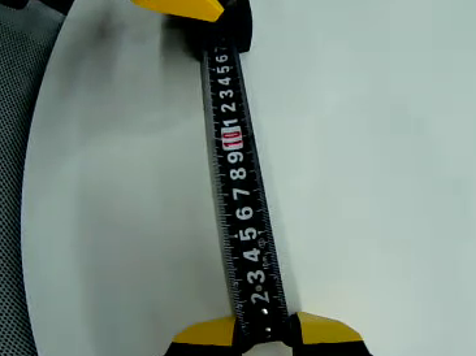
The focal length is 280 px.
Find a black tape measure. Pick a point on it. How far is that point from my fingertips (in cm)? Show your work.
Where the fingertips would meet: at (277, 311), depth ≈ 12.5 cm
Black tape measure: at (249, 254), depth ≈ 11.8 cm
Forward = object depth − fingertip depth = 11.8 − 12.5 = -0.7 cm
Right of the fingertips ≈ -1.3 cm
Down from the fingertips ≈ -3.2 cm
Straight-line distance = √(forward² + right² + down²) = √((-0.7)² + (-1.3)² + (-3.2)²) = 3.5 cm
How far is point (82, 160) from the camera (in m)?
0.15
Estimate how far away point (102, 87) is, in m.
0.17
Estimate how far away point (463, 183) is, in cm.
14.1
